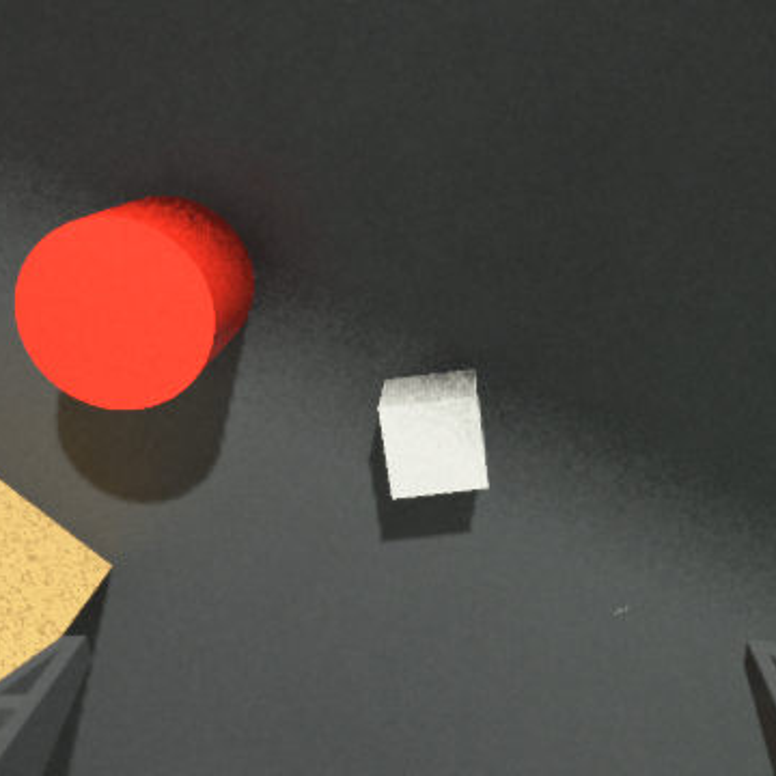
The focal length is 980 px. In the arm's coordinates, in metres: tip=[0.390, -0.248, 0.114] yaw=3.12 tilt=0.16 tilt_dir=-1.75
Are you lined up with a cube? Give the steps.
Cube: pixel (434, 434)
Where the gripper would land: (433, 419)
Error right in the picture: about 0.000 m
Error up in the picture: about -0.003 m
Picture right, in the arm's axes = (cos(yaw), sin(yaw)) = (cos(3.12), sin(3.12)) = (-1.000, 0.022)
Picture up, in the arm's axes = (-sin(yaw), cos(yaw)) = (-0.022, -1.000)
Move = error right * picture right + error up * picture up = 0.000 * (-1.000, 0.022) + (-0.003) * (-0.022, -1.000) = (0.000, 0.003) m
Target = tip + move = (0.390, -0.248) + (0.000, 0.003) = (0.390, -0.245) m
Length of the move = sqrt(0.000^2 + 0.003^2) = 0.003 m
Lined up (within 0.02 m)? 0.003 < 0.02, so yes
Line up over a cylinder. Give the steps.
Cylinder: pixel (134, 300)
Where the gripper would land: (433, 419)
Error right in the picture: about -0.067 m
Error up in the picture: about 0.036 m
Picture right, in the arm's axes = (cos(yaw), sin(yaw)) = (cos(3.12), sin(3.12)) = (-1.000, 0.022)
Picture up, in the arm's axes = (-sin(yaw), cos(yaw)) = (-0.022, -1.000)
Move = error right * picture right + error up * picture up = -0.067 * (-1.000, 0.022) + 0.036 * (-0.022, -1.000) = (0.066, -0.037) m
Target = tip + move = (0.390, -0.248) + (0.066, -0.037) = (0.456, -0.285) m
Length of the move = sqrt(0.066^2 + (-0.037)^2) = 0.076 m
Lined up before moving (within 0.02 m)? 0.076 >= 0.02, so no
